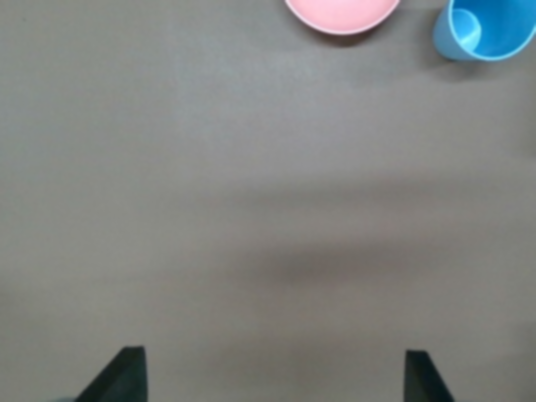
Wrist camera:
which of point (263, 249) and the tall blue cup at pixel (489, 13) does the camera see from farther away point (263, 249)
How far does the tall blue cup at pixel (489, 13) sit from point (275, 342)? 46 cm
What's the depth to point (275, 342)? 56 cm
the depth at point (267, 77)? 50 cm
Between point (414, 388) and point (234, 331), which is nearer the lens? point (414, 388)
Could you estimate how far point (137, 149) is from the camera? 53 cm
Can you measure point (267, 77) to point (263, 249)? 20 cm
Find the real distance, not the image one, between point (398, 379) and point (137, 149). 44 cm
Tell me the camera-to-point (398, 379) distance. 56 cm
